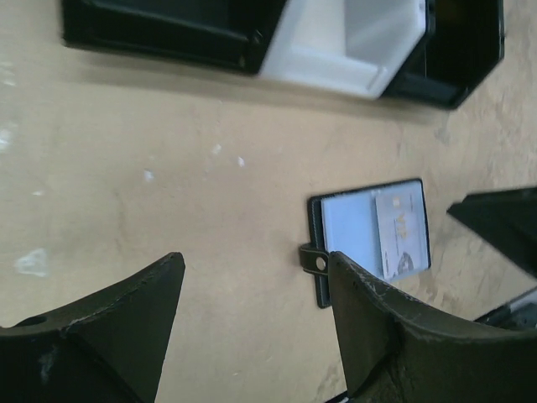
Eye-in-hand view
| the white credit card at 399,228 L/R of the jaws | right |
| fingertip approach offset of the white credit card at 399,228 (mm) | 125 |
